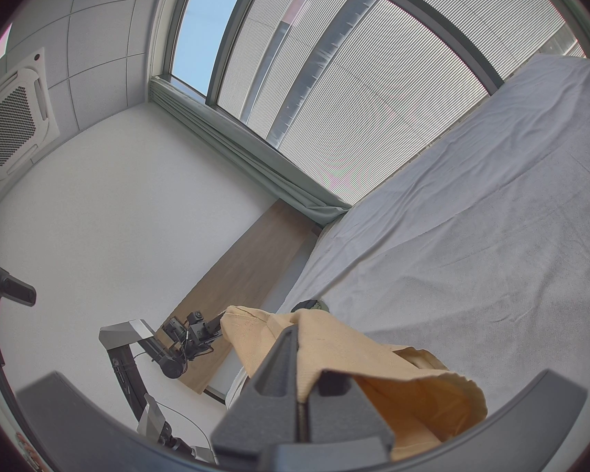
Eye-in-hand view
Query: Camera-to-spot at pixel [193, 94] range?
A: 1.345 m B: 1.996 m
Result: A
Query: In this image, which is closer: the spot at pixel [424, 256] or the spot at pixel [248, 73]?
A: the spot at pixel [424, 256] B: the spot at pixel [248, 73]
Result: A
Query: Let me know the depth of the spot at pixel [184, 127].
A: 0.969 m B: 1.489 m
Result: B
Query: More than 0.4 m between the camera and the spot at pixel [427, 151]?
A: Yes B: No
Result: A
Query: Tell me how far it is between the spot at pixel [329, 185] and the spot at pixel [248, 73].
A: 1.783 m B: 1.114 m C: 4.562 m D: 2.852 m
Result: B
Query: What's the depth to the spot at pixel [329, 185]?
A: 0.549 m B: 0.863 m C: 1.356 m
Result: C
